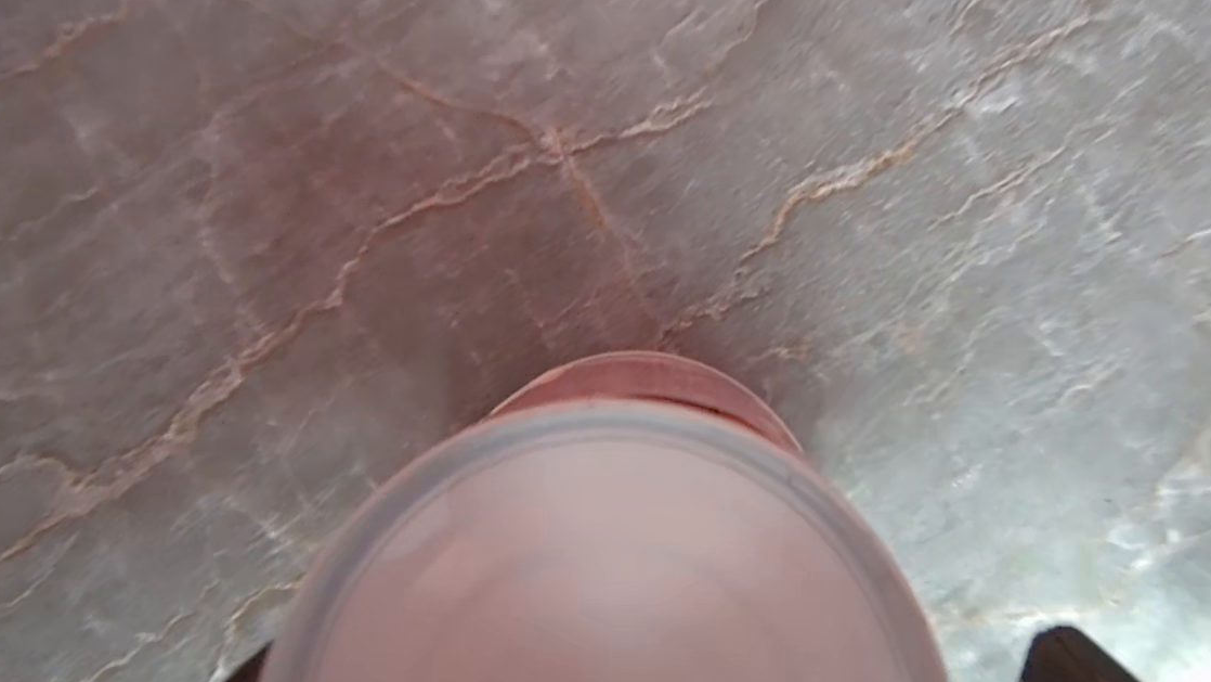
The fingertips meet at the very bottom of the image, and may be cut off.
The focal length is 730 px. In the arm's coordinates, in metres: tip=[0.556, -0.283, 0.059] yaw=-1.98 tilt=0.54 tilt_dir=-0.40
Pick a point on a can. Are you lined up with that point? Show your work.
Can: pixel (599, 658)
Spot straight below the gripper: (674, 667)
Error right in the image ≈ -0.008 m
Error up in the image ≈ 0.009 m
Image right, in the arm's axes = (cos(yaw), sin(yaw)) = (cos(-1.98), sin(-1.98)) = (-0.398, -0.917)
Image up, in the arm's axes = (-sin(yaw), cos(yaw)) = (0.917, -0.398)
Move = error right * image right + error up * image up = -0.008 * (-0.398, -0.917) + 0.009 * (0.917, -0.398) = (0.011, 0.004) m
Goal = tip + move = (0.556, -0.283) + (0.011, 0.004) = (0.567, -0.279) m
Length of the move = sqrt(0.011^2 + 0.004^2) = 0.012 m
Lined up (within 0.02 m)? 0.012 < 0.02, so yes
